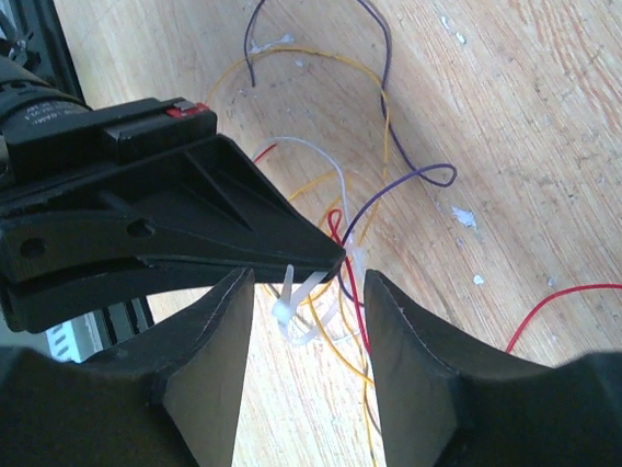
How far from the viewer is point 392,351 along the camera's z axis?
10.1 cm

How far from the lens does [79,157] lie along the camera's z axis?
6.34 inches

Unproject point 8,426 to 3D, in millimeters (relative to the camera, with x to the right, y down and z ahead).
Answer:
(-25, 16, 36)

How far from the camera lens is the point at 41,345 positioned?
419 mm

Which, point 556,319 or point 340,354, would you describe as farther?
point 340,354

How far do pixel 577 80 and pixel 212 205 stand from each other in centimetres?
19.4

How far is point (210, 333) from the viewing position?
89mm

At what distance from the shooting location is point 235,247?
0.165 metres

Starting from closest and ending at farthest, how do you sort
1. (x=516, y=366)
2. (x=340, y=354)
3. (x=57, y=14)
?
(x=516, y=366), (x=340, y=354), (x=57, y=14)

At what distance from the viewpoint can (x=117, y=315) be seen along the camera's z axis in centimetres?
37.0

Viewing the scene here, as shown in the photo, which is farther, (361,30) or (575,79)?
(361,30)

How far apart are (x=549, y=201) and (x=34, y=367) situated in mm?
233

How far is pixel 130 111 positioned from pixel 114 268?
63 millimetres

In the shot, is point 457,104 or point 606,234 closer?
point 606,234

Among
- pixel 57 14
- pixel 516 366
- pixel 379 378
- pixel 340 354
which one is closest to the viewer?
pixel 516 366

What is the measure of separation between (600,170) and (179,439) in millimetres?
224

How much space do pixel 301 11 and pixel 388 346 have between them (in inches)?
10.87

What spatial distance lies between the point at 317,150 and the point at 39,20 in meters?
0.408

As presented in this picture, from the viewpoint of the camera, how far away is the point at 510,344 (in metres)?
0.219

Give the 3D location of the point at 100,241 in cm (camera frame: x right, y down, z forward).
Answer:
(-7.4, 0.3, 15.1)

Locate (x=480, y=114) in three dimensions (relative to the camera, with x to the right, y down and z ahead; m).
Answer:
(0.095, -0.067, 0.238)

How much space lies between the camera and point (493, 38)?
23.8 centimetres

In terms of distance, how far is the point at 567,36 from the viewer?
21.9 cm
